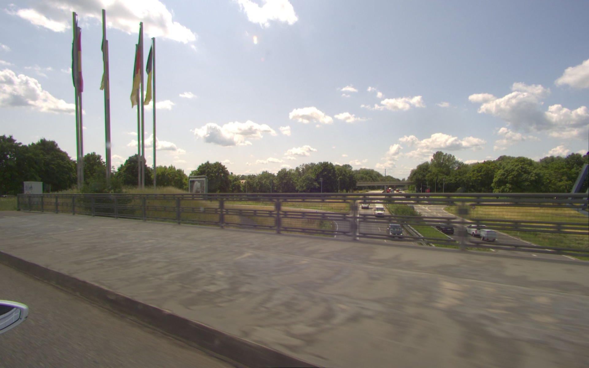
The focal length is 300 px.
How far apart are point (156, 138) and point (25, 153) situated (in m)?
39.8

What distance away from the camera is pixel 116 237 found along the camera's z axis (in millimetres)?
8004

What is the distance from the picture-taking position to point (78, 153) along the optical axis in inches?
1304

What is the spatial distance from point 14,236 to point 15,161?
6552cm

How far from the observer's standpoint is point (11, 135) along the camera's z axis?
59793 mm

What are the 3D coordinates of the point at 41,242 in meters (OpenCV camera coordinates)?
(-6.32, 1.27, 7.51)

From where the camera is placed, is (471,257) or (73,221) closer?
(73,221)

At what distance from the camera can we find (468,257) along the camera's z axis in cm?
2409

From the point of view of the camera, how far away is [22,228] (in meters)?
10.4

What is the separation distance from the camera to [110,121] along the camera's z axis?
3945 cm

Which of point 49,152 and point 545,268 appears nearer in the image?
point 545,268

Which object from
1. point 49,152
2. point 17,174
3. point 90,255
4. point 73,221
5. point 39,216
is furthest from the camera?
point 49,152

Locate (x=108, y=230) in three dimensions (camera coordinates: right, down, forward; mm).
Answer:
(-5666, 1206, 9169)

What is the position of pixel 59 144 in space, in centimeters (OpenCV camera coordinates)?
(-5665, -1048, 7229)

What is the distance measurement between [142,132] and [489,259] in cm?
3697

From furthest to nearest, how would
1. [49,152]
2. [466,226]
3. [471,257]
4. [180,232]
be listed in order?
[49,152]
[471,257]
[180,232]
[466,226]

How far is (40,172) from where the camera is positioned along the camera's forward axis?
64908 millimetres

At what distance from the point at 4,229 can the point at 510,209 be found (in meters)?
14.5

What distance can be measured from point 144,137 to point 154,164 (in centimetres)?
453

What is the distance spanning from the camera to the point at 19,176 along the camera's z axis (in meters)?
64.9

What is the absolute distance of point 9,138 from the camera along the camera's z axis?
5975cm

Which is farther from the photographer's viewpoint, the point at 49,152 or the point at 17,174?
the point at 49,152

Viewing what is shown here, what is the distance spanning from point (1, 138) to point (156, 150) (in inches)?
1774
